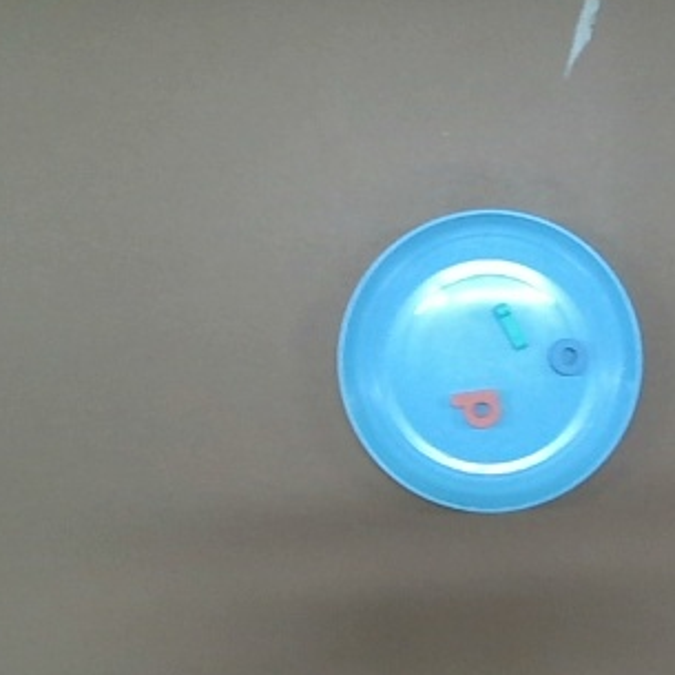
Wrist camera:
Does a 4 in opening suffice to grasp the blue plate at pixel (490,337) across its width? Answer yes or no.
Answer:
no
